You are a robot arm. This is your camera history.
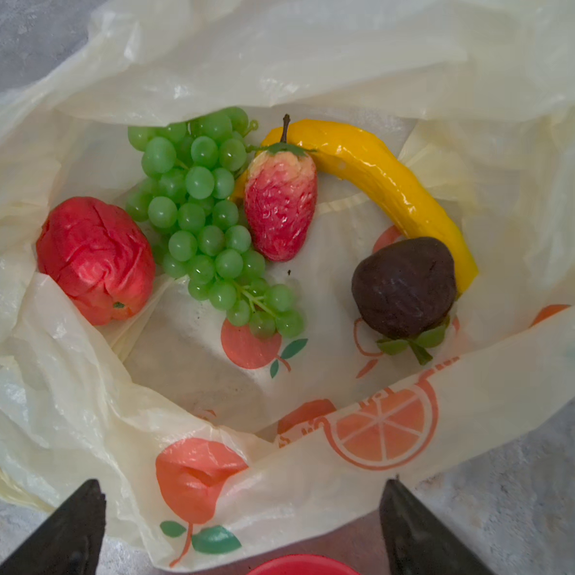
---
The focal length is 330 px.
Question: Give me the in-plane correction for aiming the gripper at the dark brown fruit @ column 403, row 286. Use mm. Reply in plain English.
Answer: To face the dark brown fruit @ column 403, row 286 head-on, the hand should translate 98 mm right and 14 mm up.

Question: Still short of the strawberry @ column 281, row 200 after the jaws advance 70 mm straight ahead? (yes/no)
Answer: Yes.

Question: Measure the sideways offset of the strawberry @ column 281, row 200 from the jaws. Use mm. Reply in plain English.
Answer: The left-right offset of the strawberry @ column 281, row 200 with respect to the end effector is 30 mm right.

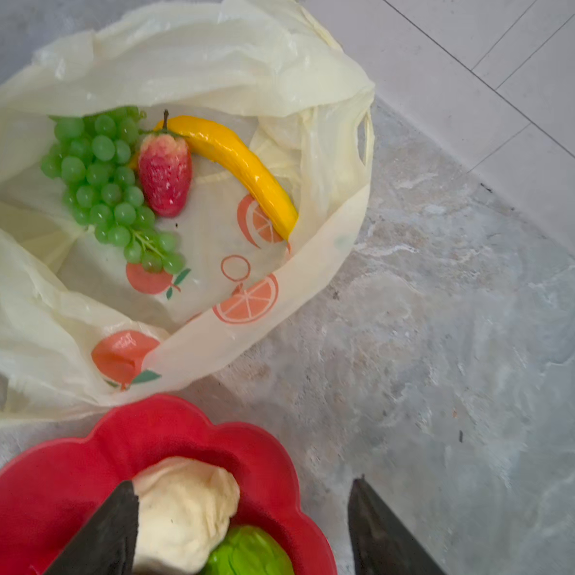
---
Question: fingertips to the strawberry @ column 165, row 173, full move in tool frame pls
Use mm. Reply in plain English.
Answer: The arm brings its fingertips to the strawberry @ column 165, row 173 by translating the gripper 65 mm left, 58 mm up and 263 mm forward.

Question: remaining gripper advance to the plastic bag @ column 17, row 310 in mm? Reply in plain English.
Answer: Ignoring sideways offset, the plastic bag @ column 17, row 310 is ahead of the fingertips along the tool axis by 131 mm.

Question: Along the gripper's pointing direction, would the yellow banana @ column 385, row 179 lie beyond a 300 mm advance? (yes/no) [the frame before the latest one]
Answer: No.

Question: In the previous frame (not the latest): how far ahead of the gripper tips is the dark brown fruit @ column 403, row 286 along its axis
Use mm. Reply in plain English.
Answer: Only counting the approach direction, the dark brown fruit @ column 403, row 286 is forward of the fingertip plane by 113 mm.

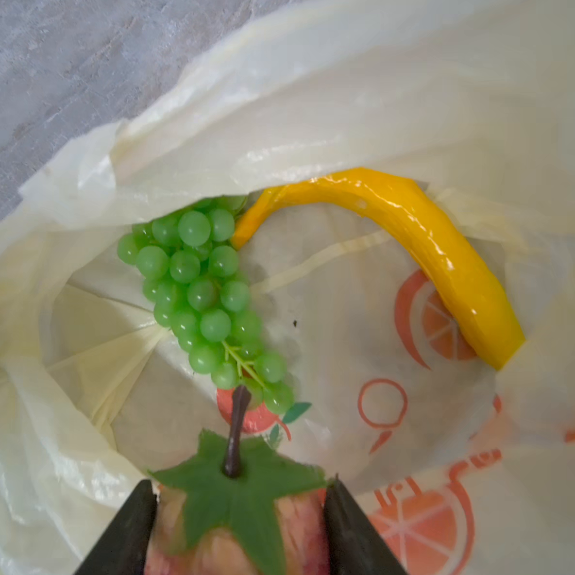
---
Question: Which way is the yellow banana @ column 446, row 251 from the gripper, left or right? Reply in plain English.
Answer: The yellow banana @ column 446, row 251 is positioned to the gripper's right.

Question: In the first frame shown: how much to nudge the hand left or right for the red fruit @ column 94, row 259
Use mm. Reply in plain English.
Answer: Compared with the fingertips, the red fruit @ column 94, row 259 sits off to the side by 79 mm left.

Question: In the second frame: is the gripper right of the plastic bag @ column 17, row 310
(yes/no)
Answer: Yes.

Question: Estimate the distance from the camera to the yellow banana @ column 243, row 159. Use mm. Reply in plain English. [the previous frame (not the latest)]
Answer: The distance from the camera to the yellow banana @ column 243, row 159 is 339 mm.

